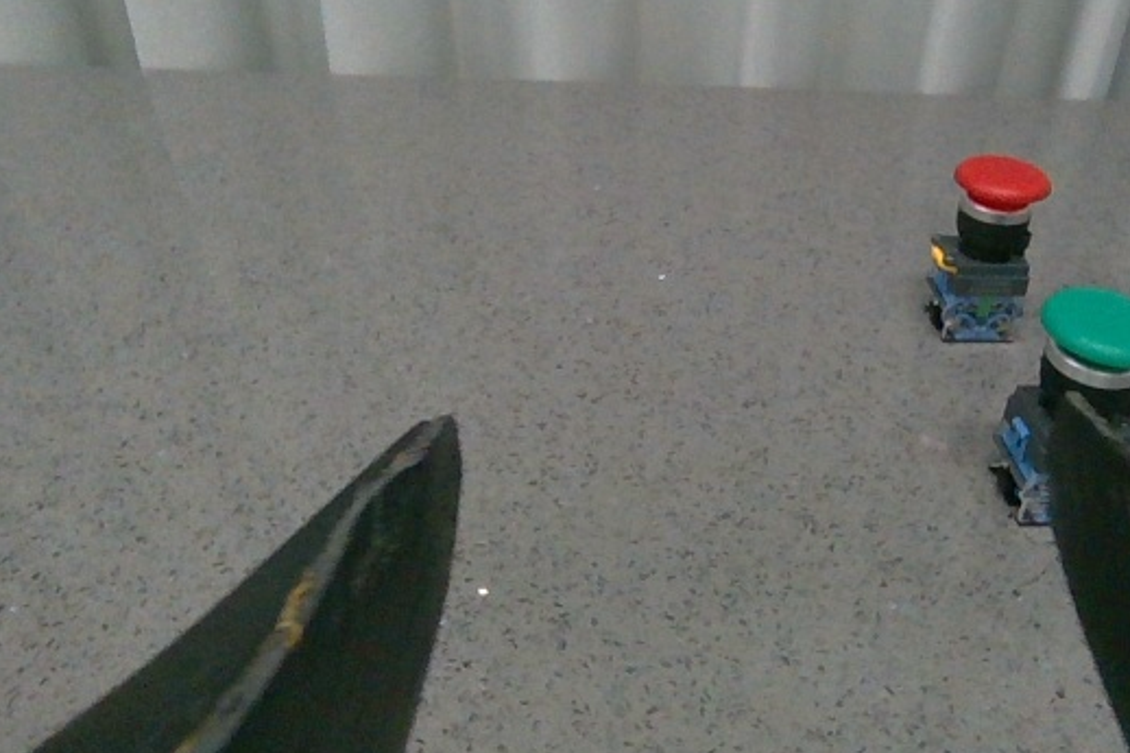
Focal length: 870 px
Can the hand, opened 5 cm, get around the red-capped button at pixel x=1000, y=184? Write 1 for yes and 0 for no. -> 1
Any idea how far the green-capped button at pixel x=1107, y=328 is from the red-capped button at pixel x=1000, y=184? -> 10.2 cm
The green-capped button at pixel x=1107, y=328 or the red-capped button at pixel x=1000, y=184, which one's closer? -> the green-capped button
